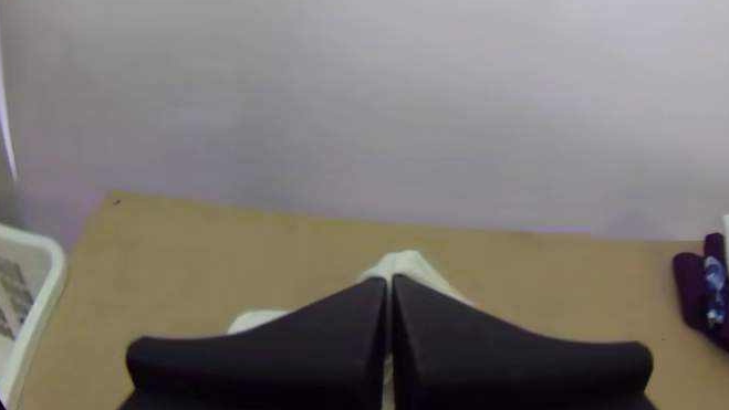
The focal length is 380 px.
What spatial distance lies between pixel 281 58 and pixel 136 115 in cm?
25.5

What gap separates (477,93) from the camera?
1.763 feet

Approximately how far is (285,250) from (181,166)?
0.916 feet

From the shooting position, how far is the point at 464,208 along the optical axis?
2.174ft

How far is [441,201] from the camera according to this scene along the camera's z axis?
65.1 cm

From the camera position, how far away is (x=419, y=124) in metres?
0.563

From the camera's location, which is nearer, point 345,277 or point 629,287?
point 345,277

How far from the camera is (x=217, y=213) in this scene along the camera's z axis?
17.69 inches

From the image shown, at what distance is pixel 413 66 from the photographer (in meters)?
0.508

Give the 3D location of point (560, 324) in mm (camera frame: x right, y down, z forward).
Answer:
(233, 147, 401)

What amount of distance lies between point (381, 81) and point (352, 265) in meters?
0.262

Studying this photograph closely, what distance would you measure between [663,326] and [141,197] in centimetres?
74.9

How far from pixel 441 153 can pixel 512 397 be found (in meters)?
0.576

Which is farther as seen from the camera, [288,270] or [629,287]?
[629,287]

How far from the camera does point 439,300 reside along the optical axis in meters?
0.076

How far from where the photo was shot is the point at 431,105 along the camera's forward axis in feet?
1.792

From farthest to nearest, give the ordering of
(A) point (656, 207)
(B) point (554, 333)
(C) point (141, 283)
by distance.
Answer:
(A) point (656, 207), (B) point (554, 333), (C) point (141, 283)

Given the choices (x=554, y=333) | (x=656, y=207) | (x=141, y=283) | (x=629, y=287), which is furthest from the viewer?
(x=656, y=207)

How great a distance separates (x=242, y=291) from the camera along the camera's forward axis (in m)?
0.367

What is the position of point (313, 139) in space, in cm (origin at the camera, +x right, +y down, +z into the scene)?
(-7.7, -9.7, 56.5)

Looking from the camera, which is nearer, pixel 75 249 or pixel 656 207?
pixel 75 249

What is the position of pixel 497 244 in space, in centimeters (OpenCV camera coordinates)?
(18.3, 5.7, 50.6)

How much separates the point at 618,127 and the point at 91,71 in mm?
916
